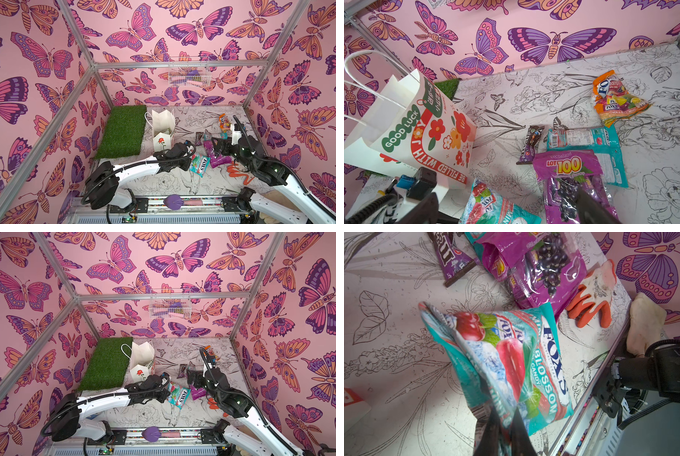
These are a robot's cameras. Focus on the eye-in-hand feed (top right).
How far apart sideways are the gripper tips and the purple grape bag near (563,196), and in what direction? 11.0 centimeters to the right
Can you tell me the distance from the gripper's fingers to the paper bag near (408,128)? 24.6 centimeters
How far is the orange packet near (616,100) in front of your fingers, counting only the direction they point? 27.8 centimeters
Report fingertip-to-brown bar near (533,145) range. 31.8 centimeters
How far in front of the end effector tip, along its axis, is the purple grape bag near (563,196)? 12.2 centimeters
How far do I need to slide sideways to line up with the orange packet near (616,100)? 27.7 centimeters to the right
